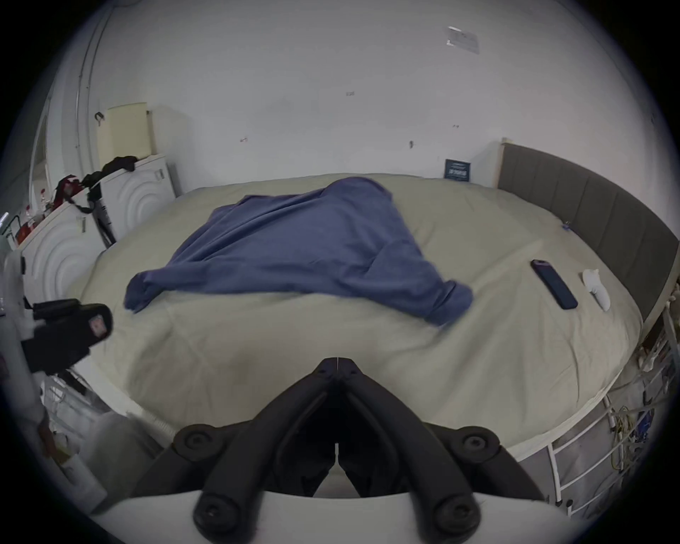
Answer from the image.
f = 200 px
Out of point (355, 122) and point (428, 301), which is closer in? Point (428, 301).
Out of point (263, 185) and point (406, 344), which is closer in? Point (406, 344).
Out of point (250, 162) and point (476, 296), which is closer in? Point (476, 296).
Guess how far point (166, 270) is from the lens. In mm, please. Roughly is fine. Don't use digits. Two hundred ninety-six millimetres.
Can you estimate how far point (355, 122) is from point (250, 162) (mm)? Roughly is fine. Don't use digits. Six hundred sixty-seven millimetres.
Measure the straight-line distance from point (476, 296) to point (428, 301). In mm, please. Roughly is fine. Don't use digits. One hundred twenty-nine millimetres.
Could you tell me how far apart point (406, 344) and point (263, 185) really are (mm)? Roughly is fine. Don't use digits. Nine hundred seventy-two millimetres.
